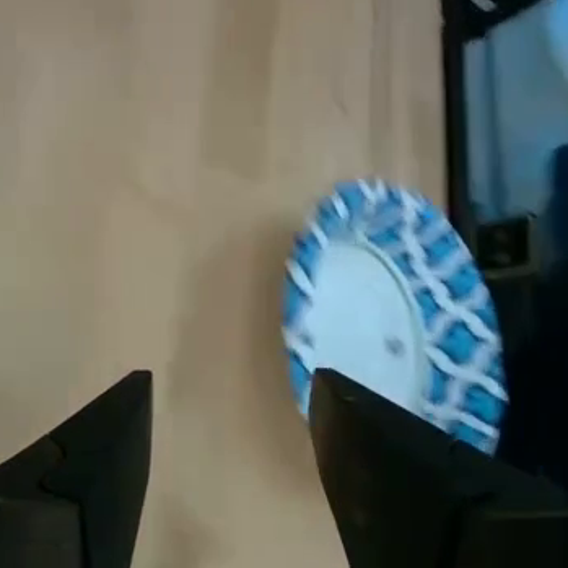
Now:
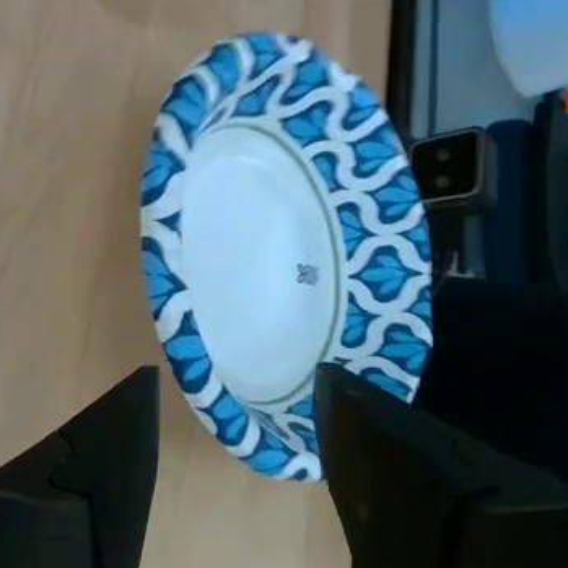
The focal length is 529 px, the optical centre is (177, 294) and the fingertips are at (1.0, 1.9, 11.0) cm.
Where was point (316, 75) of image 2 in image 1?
[393, 205]
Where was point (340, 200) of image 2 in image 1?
[417, 287]
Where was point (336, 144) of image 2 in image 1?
[410, 246]
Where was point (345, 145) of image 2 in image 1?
[418, 247]
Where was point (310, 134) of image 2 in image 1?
[389, 241]
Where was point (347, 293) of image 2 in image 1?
[428, 358]
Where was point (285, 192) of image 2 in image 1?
[371, 283]
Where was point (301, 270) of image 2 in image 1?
[391, 345]
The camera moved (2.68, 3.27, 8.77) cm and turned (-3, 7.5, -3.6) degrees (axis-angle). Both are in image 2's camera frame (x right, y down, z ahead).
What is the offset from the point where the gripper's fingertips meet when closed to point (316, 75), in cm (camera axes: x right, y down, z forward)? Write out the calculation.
Match in image 1: (393, 205)
Lens distortion: small
With the camera's turn undone = (393, 205) rotated by (3, -7.5, 3.6) degrees = (323, 192)
Disparity in y = 192 - 75 = 117 px
Pixels from centre = 192 - 294 = -102 px
Depth = (focal length * move down - pixels from centre * move ahead) / disparity = (529 * 3.27 - (-102) * 8.77) / 117 = (1729.83 - (-894.54)) / 117 = 2624.37 / 117 = 22.4 cm
Right of the camera = (x - centre x) * depth / focal length = (316 - 177) * 22.4 / 529 = 5.9 cm
Down from the camera = (y - centre y) * depth / focal length = (75 - 294) * 22.4 / 529 = -9.3 cm
From the fingertips = (right, down, depth) - fingertips = (5.9, -9.3, 22.4) - (1.0, 1.9, 11.0) = (4.9, -11.2, 11.4) cm
Between the fingers? no
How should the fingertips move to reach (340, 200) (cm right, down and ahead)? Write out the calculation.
Match in image 1: (417, 287)
Lens distortion: small
With the camera's turn undone = (417, 287) rotated by (3, -7.5, 3.6) degrees = (339, 273)
Disparity in y = 273 - 200 = 73 px
Pixels from centre = 273 - 294 = -21 px
Depth = (focal length * move down - pixels from centre * move ahead) / disparity = (529 * 3.27 - (-21) * 8.77) / 73 = (1729.83 - (-184.17)) / 73 = 1914 / 73 = 26.2 cm
Right of the camera = (x - centre x) * depth / focal length = (340 - 177) * 26.2 / 529 = 8.1 cm
Down from the camera = (y - centre y) * depth / focal length = (200 - 294) * 26.2 / 529 = -4.7 cm
From the fingertips = (right, down, depth) - fingertips = (8.1, -4.7, 26.2) - (1.0, 1.9, 11.0) = (7.1, -6.6, 15.2) cm
Between the fingers? no
